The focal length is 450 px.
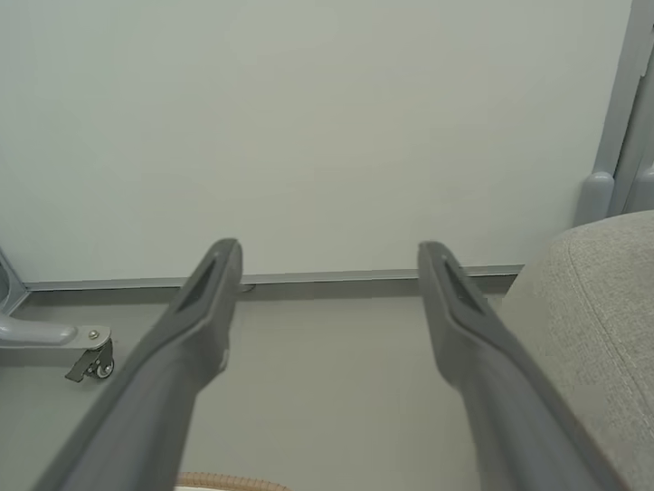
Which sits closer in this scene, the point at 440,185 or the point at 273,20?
the point at 273,20

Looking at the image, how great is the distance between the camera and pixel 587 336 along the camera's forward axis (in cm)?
29.5

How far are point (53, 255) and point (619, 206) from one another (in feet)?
2.931

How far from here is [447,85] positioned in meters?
0.544

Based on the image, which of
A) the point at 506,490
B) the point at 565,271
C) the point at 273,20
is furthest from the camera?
the point at 273,20

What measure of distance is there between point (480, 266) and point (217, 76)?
48.6cm

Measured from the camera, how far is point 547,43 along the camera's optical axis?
509 mm

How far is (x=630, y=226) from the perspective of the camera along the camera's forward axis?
13.67 inches

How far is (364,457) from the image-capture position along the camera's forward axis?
0.573 metres

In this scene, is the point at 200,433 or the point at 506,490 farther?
the point at 200,433

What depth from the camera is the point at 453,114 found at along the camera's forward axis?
22.27 inches

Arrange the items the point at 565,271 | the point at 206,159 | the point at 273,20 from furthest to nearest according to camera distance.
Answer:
the point at 206,159, the point at 273,20, the point at 565,271

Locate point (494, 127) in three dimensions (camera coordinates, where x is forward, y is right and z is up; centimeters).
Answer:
(57.3, 21.8, 15.4)

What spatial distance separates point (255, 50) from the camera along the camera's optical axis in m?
0.529

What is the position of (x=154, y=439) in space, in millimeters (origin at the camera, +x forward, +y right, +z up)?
(66, -25, -28)

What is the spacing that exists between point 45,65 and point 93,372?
45.3cm

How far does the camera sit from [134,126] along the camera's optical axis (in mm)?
596

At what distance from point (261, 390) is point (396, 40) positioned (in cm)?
51.3

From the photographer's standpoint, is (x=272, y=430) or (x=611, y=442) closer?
(x=611, y=442)

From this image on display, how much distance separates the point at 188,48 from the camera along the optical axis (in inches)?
20.87

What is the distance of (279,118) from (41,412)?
57.3 centimetres

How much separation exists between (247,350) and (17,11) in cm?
56.8

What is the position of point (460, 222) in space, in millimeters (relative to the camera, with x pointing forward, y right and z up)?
(663, 198, 35)
